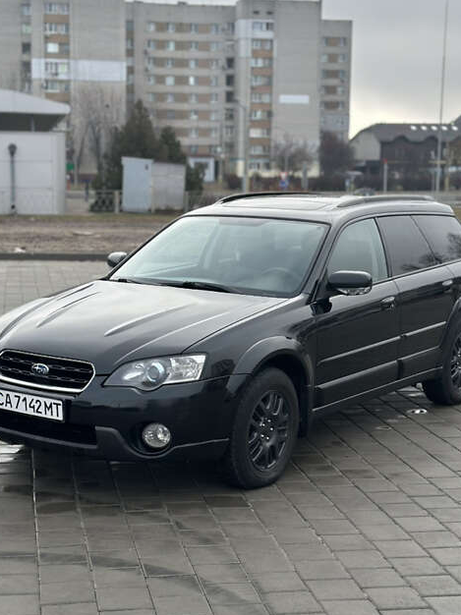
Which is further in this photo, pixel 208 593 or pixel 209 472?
pixel 209 472

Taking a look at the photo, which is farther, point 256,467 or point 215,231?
point 215,231

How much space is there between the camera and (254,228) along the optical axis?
21.3ft

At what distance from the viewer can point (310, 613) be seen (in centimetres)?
387

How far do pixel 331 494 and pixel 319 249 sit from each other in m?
1.61

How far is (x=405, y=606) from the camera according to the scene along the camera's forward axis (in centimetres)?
397

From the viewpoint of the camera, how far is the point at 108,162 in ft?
139

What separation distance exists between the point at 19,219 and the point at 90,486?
102 feet

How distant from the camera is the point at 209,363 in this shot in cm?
502

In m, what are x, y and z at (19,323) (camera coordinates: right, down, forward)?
(-1.25, 0.10, 5.60)

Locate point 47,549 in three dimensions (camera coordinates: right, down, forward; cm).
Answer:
(-86, 114, 446)

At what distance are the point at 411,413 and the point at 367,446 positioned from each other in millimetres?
1084

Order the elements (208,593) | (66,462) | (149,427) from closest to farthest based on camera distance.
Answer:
(208,593), (149,427), (66,462)

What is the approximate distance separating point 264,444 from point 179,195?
35.8 meters

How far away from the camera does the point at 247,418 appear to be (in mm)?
5154

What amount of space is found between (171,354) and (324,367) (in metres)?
1.26

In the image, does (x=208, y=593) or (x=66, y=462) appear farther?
(x=66, y=462)

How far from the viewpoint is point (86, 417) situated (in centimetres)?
491

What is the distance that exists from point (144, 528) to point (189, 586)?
716 mm

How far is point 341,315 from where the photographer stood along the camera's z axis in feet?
19.8

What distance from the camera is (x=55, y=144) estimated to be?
3804 centimetres

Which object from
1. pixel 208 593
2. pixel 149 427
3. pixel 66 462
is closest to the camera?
pixel 208 593

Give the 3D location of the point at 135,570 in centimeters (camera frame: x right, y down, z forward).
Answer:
(-43, 117, 426)
